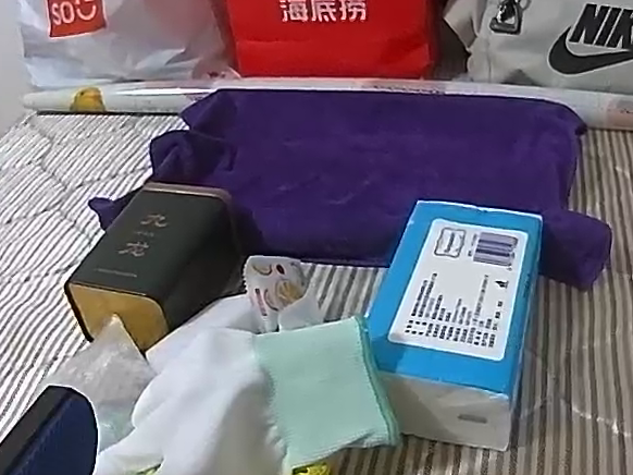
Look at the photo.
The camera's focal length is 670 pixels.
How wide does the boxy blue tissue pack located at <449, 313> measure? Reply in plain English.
To grasp the boxy blue tissue pack located at <449, 313>, the gripper must open about 8.9cm.
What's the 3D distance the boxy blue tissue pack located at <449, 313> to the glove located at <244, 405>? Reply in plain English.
The estimated distance from the glove located at <244, 405> to the boxy blue tissue pack located at <449, 313> is 12.8cm.
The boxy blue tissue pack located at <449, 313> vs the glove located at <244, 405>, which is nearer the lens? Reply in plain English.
Looking at the boxy blue tissue pack located at <449, 313> and the glove located at <244, 405>, what sits nearer the lens is the glove.
